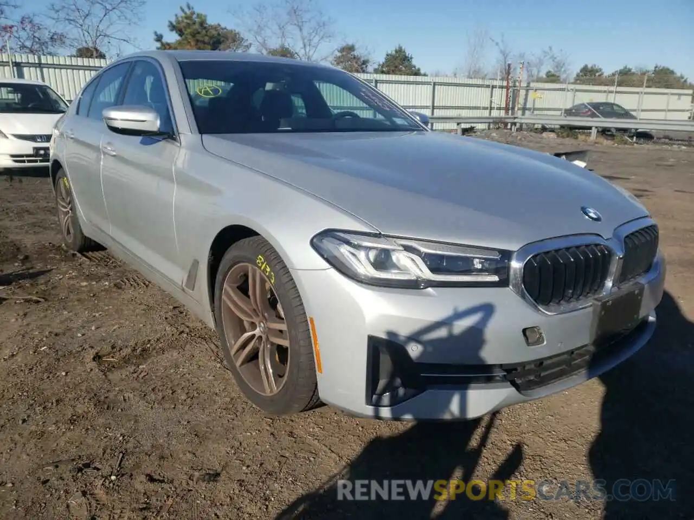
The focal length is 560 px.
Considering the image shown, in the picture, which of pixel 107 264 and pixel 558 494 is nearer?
pixel 558 494

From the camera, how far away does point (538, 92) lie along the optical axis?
26.0 m

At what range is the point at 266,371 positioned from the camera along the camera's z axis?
8.11ft

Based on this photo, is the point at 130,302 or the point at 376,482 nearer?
the point at 376,482

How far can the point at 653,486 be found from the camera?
2.13 meters

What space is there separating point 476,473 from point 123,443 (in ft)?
4.81

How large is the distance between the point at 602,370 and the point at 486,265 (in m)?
0.79

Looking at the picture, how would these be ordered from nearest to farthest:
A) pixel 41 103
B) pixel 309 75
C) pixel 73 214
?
pixel 309 75
pixel 73 214
pixel 41 103

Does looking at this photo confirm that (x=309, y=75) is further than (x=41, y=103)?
No

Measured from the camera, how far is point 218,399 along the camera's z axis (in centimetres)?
271

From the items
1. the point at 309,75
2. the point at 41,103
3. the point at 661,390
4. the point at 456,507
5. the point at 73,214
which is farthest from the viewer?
the point at 41,103

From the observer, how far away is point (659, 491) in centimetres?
210

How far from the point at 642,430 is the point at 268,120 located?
8.13ft

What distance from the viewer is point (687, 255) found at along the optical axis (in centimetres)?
516

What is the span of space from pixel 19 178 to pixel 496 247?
994 cm

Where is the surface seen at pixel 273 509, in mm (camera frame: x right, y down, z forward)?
(-263, 894, 1991)

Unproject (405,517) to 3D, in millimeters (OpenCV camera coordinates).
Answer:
(208, 912, 1967)

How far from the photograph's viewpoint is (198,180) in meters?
2.71

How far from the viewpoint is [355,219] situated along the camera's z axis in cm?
203

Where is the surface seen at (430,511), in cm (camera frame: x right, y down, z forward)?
(30, 90, 200)

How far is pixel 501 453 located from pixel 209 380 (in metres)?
1.48

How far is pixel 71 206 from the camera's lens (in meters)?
4.72

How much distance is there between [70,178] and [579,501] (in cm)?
429
